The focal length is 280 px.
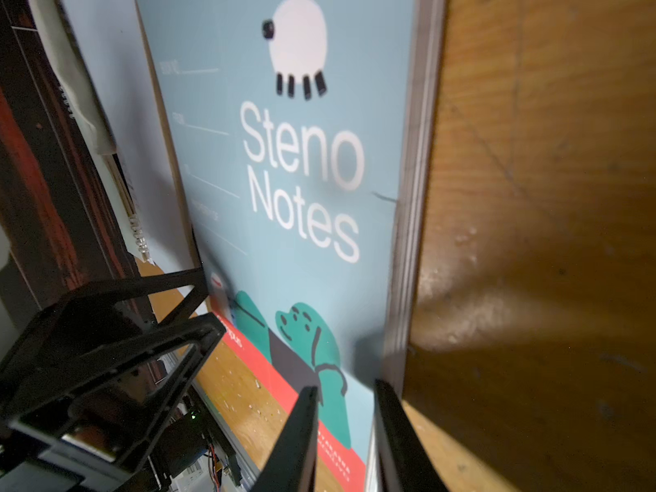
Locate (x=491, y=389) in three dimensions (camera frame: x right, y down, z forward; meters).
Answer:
(0.041, 0.033, 0.068)

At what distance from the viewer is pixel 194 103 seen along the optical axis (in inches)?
4.88

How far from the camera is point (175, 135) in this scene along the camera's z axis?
155 mm

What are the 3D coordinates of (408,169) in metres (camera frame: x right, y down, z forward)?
(0.019, -0.016, 0.063)

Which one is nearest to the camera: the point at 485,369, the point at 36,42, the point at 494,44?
the point at 494,44

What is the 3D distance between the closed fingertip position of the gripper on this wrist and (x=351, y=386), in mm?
12

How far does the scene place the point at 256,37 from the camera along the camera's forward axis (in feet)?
0.271

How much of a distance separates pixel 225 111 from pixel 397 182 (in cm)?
7.8

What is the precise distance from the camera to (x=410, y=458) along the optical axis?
0.063 metres

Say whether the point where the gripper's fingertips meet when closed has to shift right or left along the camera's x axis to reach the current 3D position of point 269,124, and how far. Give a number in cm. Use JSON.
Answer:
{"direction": "left", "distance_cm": 2.3}

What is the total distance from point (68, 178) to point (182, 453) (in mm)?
490

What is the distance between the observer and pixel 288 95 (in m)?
0.081

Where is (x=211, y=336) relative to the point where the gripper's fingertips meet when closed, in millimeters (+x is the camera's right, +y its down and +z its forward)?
(-70, -2, 65)

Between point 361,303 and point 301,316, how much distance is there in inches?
1.51

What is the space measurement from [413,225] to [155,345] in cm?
14.1

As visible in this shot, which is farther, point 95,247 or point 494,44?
point 95,247

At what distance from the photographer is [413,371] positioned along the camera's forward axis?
0.085 m

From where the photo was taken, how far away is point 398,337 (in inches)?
3.25

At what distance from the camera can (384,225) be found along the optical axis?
7.2 cm

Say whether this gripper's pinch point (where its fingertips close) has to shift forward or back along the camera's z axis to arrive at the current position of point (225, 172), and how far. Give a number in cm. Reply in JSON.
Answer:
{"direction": "forward", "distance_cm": 2.8}

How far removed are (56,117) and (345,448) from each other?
675mm

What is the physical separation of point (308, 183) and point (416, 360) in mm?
60

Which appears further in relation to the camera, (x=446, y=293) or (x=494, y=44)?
(x=446, y=293)

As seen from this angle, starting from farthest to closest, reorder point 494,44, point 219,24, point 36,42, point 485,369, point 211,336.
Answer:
point 36,42, point 211,336, point 219,24, point 485,369, point 494,44

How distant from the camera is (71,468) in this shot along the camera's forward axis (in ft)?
0.429

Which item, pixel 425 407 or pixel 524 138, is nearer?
pixel 524 138

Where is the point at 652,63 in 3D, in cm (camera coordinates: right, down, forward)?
(4.4, -2.3, 3.5)
